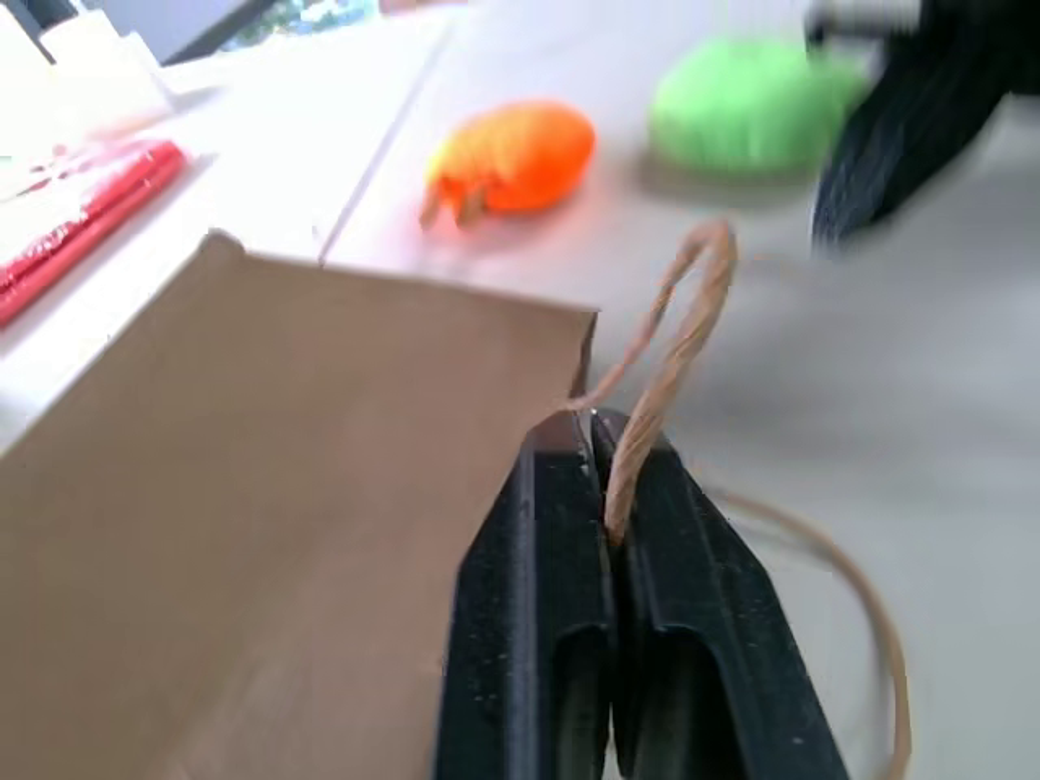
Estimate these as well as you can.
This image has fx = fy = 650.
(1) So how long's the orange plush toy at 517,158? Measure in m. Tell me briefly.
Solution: The longest side of the orange plush toy at 517,158 is approximately 0.083 m.
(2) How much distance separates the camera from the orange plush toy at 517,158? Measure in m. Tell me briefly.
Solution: The orange plush toy at 517,158 lies at roughly 0.298 m from the camera.
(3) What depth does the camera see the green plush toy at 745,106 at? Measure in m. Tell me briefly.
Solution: The camera is separated from the green plush toy at 745,106 by 0.283 m.
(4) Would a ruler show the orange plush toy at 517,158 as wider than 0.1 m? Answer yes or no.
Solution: No.
